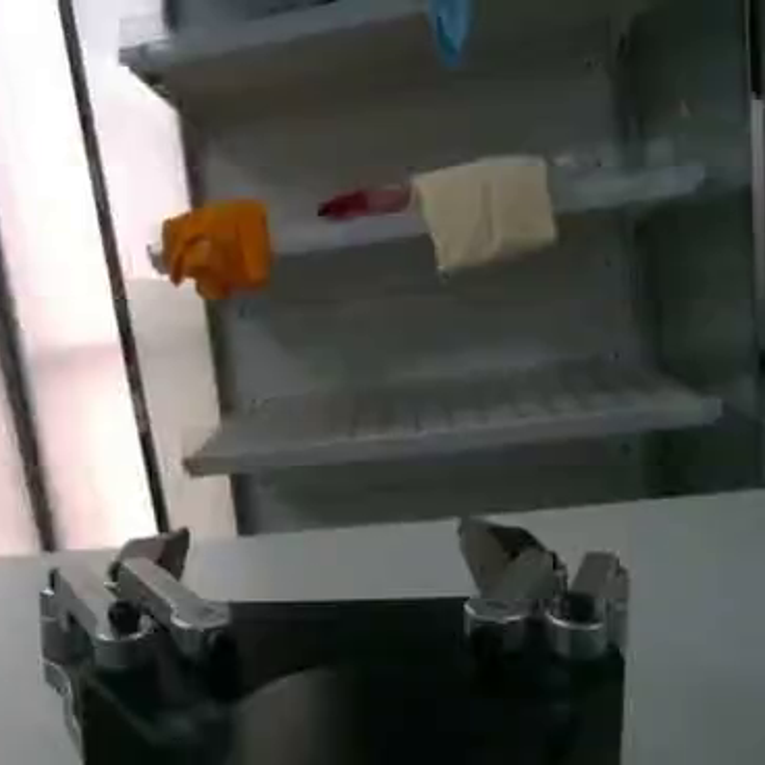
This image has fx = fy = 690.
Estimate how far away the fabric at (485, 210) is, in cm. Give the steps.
Real size ≈ 19.4 cm
Endpoints: (426, 225), (549, 196)
Size in pixels = √((549 − 426)² + (225 − 196)²) = 126 px
Depth = focal length × real size ÷ size in pixels = 690 × 19.4 ÷ 126 = 106.2 cm
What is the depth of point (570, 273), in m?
1.420
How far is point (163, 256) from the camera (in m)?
1.216
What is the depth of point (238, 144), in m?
1.517
